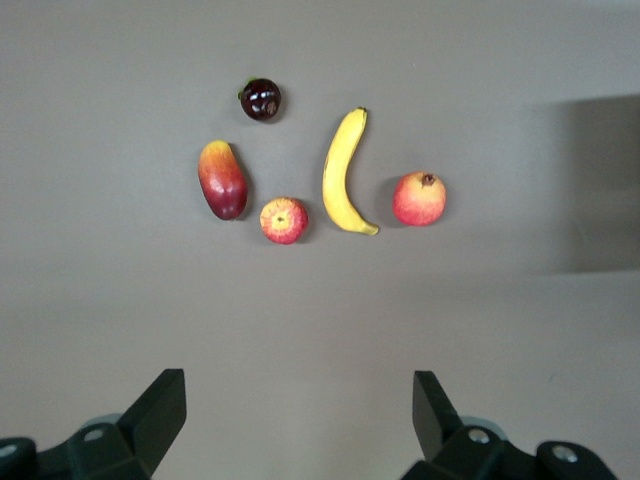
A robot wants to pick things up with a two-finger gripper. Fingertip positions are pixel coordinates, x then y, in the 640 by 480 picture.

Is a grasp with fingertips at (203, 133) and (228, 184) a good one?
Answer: No

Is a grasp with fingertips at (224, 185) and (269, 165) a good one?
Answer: No

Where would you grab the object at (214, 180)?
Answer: [[201, 195], [251, 175]]

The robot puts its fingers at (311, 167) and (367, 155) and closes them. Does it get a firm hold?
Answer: Yes

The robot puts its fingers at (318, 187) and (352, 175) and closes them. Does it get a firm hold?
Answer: Yes

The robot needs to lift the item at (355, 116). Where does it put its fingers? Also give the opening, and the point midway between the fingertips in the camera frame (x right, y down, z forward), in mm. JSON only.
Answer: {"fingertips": [[317, 179], [354, 174]], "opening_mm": 59, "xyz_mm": [20, -104, 603]}

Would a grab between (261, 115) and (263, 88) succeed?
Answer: No

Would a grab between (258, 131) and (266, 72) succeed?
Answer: Yes

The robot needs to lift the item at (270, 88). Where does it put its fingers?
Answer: [[245, 122], [280, 81]]

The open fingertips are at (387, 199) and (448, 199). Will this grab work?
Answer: Yes

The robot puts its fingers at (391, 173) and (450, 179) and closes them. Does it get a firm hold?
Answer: No

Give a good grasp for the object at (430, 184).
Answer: [[413, 230], [422, 168]]

